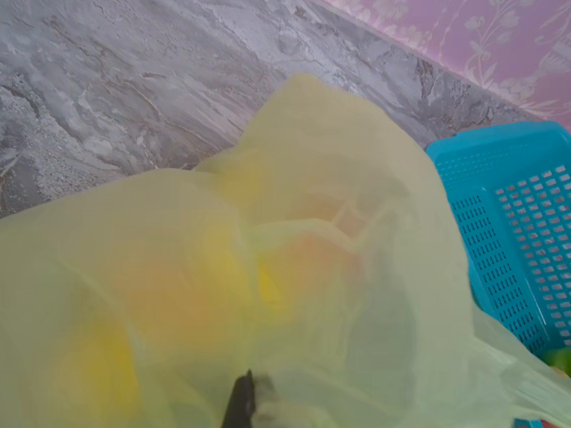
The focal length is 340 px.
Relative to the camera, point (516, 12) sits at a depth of 493 mm.
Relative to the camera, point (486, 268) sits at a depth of 462 mm.
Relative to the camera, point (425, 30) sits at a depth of 532 mm.
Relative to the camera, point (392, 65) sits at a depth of 505 mm.
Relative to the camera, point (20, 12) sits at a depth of 293 mm.
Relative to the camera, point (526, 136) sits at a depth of 409 mm.
